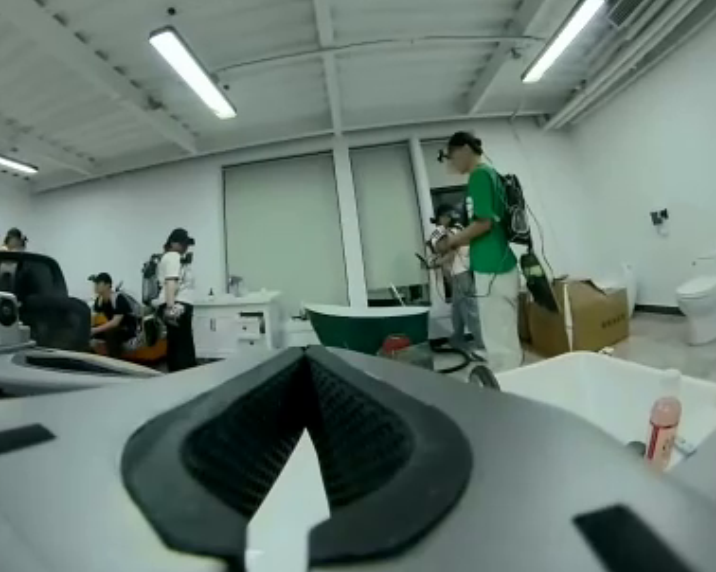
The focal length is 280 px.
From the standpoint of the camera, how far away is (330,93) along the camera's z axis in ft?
7.791

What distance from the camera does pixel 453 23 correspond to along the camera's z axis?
1.778 m

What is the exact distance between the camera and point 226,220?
3.483 m

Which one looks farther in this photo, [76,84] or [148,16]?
[76,84]

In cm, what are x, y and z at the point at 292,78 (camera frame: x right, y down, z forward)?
(-59.1, -200.8, 225.9)

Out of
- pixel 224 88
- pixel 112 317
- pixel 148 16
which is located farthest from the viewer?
pixel 112 317

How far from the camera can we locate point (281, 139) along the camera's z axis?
123.85 inches

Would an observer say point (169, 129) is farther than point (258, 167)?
No

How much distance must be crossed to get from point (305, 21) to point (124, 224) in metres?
3.810

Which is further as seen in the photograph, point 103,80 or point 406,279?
point 406,279

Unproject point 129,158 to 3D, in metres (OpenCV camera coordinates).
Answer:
(-3.331, -1.723, 3.070)

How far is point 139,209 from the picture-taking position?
131.32 inches

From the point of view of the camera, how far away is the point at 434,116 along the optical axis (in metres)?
3.168

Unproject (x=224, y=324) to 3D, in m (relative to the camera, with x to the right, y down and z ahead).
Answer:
(-1.383, 0.459, 2.879)

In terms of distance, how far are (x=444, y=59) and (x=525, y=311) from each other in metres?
2.710

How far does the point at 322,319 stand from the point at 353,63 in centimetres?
249.9

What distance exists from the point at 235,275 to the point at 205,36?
2.792 meters

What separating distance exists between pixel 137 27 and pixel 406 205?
338.7 centimetres

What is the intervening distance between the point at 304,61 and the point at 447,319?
323.6 centimetres

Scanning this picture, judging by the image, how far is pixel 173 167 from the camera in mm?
3316

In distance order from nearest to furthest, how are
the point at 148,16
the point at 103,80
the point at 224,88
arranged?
the point at 148,16, the point at 103,80, the point at 224,88

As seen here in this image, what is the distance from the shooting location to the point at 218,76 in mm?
1958

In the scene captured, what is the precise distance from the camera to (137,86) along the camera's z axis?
1.762 meters
